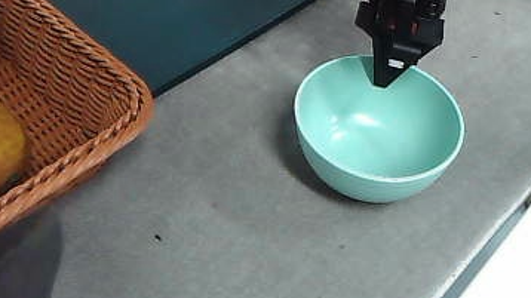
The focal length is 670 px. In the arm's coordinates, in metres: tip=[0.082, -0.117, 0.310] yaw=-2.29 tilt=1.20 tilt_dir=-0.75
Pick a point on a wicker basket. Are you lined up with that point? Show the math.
Wicker basket: at (52, 76)
Where the gripper would land if lowered straight down: below the image
Gap right in the image ≈ -0.169 m
Gap up in the image ≈ 0.283 m
Image right, in the arm's axes = (cos(yaw), sin(yaw)) = (cos(-2.29), sin(-2.29)) = (-0.659, -0.752)
Image up, in the arm's axes = (-sin(yaw), cos(yaw)) = (0.752, -0.659)
Move = gap right × image right + gap up × image up = -0.169 × (-0.659, -0.752) + 0.283 × (0.752, -0.659) = (0.324, -0.059) m
Goal = tip + move = (0.082, -0.117) + (0.324, -0.059) = (0.406, -0.176) m
Distance to move = √(0.324² + (-0.059)²) = 0.329 m
Lined up (within 0.02 m)? 0.329 ≥ 0.02, so no
